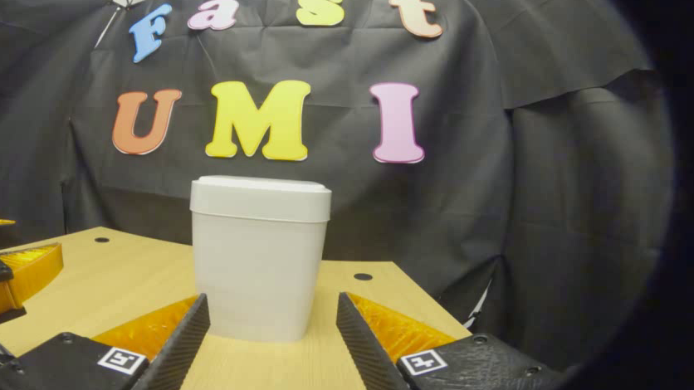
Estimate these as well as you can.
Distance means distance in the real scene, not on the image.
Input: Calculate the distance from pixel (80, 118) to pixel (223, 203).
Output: 1078 mm
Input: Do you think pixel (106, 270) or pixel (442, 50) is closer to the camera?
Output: pixel (106, 270)
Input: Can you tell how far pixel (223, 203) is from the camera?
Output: 319 mm
